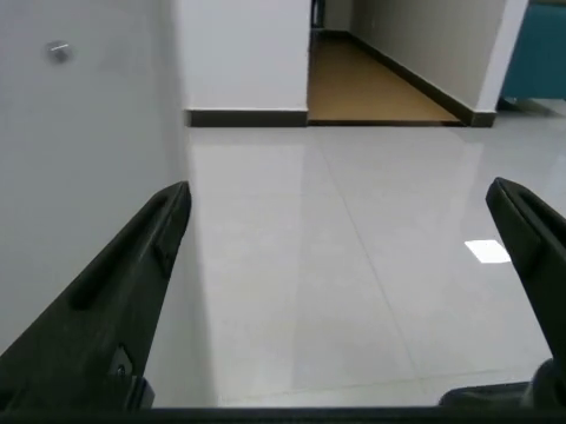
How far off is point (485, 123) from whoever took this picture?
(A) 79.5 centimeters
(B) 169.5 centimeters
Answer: B
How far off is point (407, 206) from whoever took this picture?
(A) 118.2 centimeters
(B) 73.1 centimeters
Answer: A
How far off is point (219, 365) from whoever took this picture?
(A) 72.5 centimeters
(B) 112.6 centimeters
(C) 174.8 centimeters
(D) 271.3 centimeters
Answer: A
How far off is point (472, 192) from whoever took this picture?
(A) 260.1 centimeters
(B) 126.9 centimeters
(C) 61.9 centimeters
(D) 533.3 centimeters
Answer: B
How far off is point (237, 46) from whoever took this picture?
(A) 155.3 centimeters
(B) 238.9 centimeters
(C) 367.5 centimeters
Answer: A
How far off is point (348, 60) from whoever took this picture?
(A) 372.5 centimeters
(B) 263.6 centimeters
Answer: B
